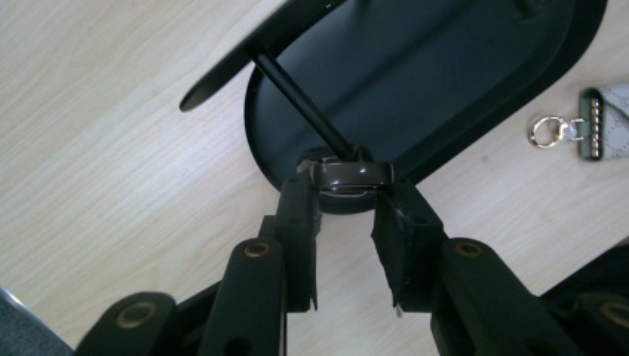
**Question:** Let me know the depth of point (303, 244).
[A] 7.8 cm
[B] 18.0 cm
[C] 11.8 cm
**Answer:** [A] 7.8 cm

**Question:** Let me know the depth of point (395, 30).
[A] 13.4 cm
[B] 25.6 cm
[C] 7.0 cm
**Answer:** [B] 25.6 cm

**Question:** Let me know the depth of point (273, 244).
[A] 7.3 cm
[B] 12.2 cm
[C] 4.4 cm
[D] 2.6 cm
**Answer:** [A] 7.3 cm

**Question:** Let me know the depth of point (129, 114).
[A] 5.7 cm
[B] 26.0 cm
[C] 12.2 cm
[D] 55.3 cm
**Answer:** [B] 26.0 cm

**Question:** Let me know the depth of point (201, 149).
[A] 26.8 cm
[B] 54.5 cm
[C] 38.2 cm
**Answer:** [A] 26.8 cm

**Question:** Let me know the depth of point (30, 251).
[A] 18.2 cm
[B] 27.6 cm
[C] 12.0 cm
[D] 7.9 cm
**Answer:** [B] 27.6 cm

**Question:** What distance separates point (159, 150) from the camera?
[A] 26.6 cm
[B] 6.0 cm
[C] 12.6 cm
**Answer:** [A] 26.6 cm

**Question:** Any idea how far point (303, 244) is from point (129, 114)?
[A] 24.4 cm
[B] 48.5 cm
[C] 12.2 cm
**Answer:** [A] 24.4 cm

